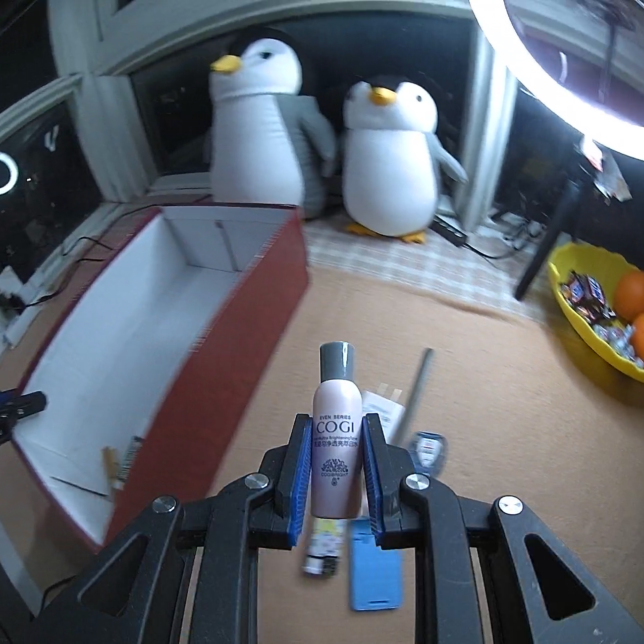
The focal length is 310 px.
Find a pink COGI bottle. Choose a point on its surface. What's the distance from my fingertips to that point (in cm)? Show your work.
Where the fingertips would meet: at (338, 428), depth: about 12.9 cm
Pink COGI bottle: at (336, 436), depth: about 10.7 cm
Forward = object depth - fingertip depth = 10.7 - 12.9 = -2.2 cm
Right of the fingertips: about -0.1 cm
Down from the fingertips: about -0.3 cm
Straight-line distance = sqrt(forward^2 + right^2 + down^2) = sqrt((-2.2)^2 + (-0.1)^2 + (-0.3)^2) = 2.2 cm
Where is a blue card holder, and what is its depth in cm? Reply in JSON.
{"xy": [377, 570], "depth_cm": 17.7}
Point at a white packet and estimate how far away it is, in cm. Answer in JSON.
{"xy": [387, 409], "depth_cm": 23.1}
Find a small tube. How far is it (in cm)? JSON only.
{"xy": [325, 545], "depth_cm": 18.5}
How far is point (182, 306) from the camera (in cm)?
33.2
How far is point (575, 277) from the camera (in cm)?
29.7
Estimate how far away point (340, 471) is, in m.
0.103
